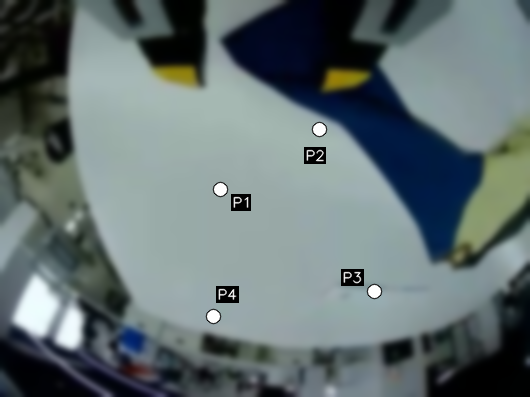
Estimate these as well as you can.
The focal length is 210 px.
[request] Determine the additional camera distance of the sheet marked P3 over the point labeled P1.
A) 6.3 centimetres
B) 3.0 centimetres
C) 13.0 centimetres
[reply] C
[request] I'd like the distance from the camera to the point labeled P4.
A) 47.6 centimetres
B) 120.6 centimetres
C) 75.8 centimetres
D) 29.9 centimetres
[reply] A
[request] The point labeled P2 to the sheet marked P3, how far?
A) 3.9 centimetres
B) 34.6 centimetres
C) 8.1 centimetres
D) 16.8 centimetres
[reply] B
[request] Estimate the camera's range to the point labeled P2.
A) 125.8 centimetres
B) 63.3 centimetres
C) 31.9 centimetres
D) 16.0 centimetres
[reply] D
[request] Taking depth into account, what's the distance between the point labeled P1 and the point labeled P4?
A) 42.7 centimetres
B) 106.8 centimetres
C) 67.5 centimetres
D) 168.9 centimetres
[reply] A
